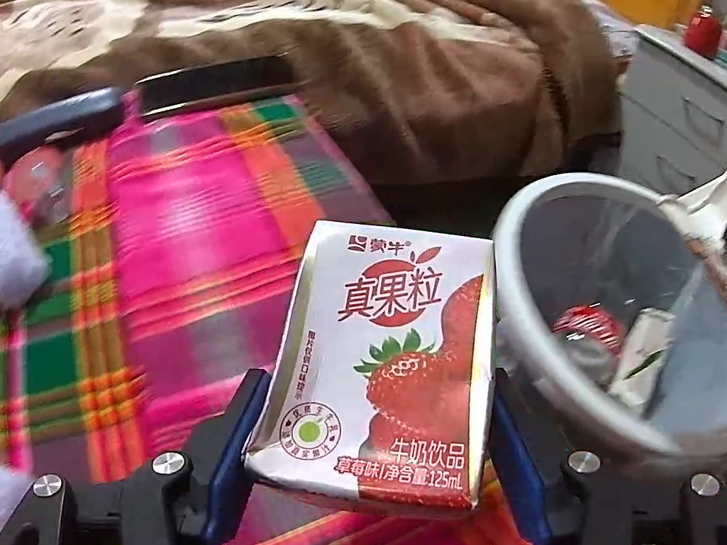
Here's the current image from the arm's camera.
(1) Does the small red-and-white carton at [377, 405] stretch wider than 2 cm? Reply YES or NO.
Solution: YES
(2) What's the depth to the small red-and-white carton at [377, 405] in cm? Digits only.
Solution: 9.1
